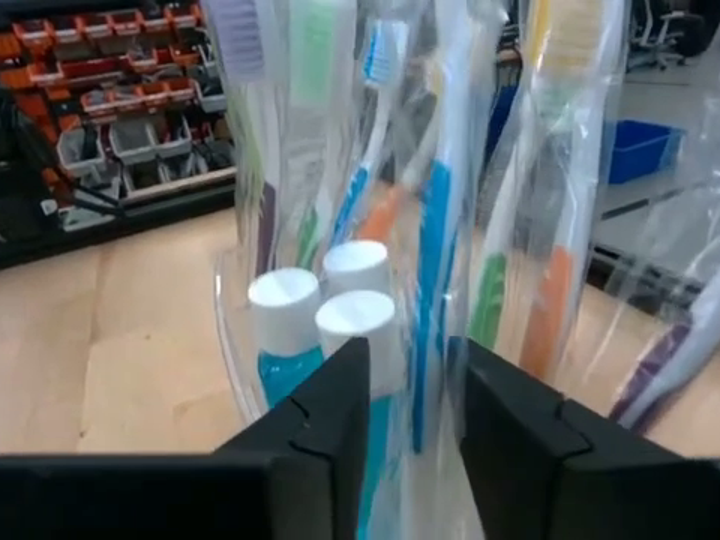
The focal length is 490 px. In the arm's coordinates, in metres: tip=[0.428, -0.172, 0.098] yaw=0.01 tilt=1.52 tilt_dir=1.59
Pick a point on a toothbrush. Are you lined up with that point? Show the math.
Toothbrush: pixel (437, 225)
Where the gripper would land if it went straight down: (408, 364)
Offset right in the image ~ 0.009 m
Offset up in the image ~ 0.003 m
Image right, in the arm's axes = (cos(yaw), sin(yaw)) = (cos(0.01), sin(0.01)) = (1.000, 0.010)
Image up, in the arm's axes = (-sin(yaw), cos(yaw)) = (-0.010, 1.000)
Move = offset right * image right + offset up * image up = 0.009 * (1.000, 0.010) + 0.003 * (-0.010, 1.000) = (0.009, 0.003) m
New position = tip + move = (0.428, -0.172) + (0.009, 0.003) = (0.437, -0.169) m
Length of the move = sqrt(0.009**2 + 0.003**2) = 0.009 m
Lined up (within 0.02 m)? 0.009 < 0.02, so yes
